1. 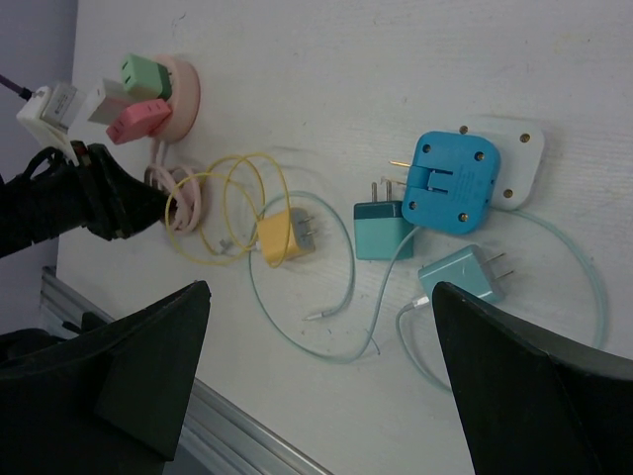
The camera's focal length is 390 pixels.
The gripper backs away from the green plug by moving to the right.
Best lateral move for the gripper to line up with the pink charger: left.
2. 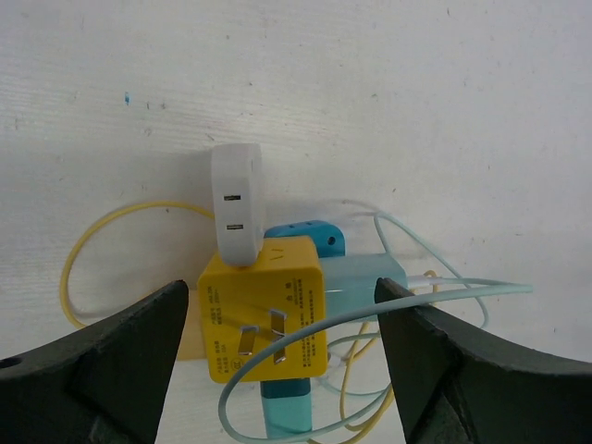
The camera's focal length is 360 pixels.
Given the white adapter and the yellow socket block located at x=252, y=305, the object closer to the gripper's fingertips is the yellow socket block.
